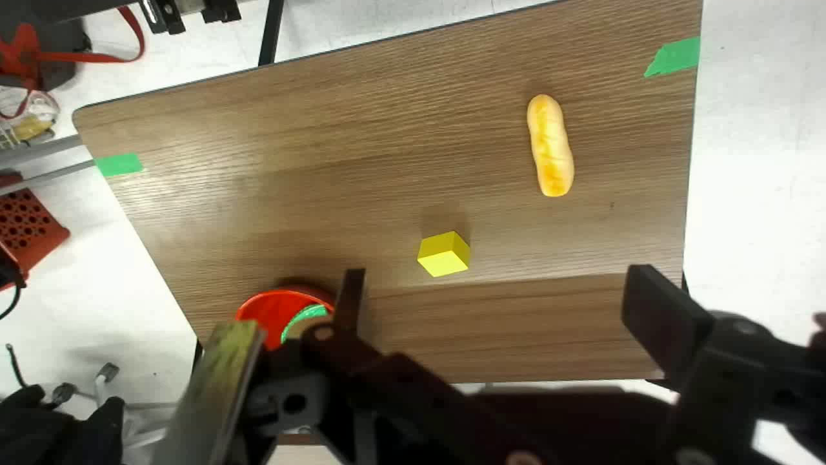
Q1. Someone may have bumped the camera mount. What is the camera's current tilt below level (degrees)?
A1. 57

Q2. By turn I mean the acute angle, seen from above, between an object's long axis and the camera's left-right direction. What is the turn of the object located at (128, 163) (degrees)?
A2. 12

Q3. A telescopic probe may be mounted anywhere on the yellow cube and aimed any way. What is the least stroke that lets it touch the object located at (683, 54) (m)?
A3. 0.226

